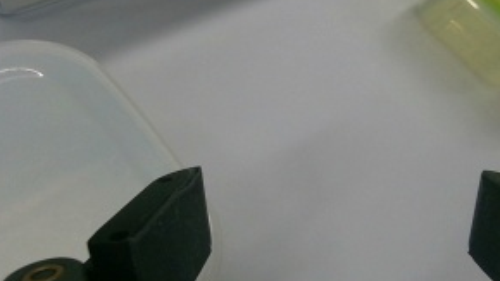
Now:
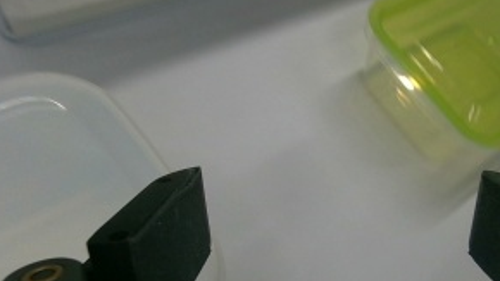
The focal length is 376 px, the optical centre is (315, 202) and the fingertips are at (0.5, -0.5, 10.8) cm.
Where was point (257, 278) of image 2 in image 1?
[264, 250]
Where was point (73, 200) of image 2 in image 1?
[72, 179]
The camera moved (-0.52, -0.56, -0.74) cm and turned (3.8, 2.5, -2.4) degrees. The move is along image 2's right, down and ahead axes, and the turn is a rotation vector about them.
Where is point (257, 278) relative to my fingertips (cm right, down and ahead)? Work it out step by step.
In image 1: (264, 250)
Lens distortion: small
Corrected for the turn = (264, 250) rotated by (-3.8, -2.5, 2.4) degrees = (244, 273)
Shift in x = 244 − 257 = -13 px
Pixels from centre = 244 − 315 = -71 px
Depth = (focal length × move right − pixels from centre × move ahead) / shift = (376 × (-0.52) − (-71) × (-0.74)) / (-13) = (-195.52 − 52.54) / (-13) = -248.06 / (-13) = 19.1 cm
Right of the camera = (x − centre x) × depth / focal length = (257 − 315) × 19.1 / 376 = -2.9 cm
Down from the camera = (y − centre y) × depth / focal length = (278 − 202) × 19.1 / 376 = 3.9 cm
From the fingertips = (right, down, depth) − fingertips = (-2.9, 3.9, 19.1) − (0.5, -0.5, 10.8) = (-3.4, 4.4, 8.3) cm
Would the fingertips close on that exact spot? no
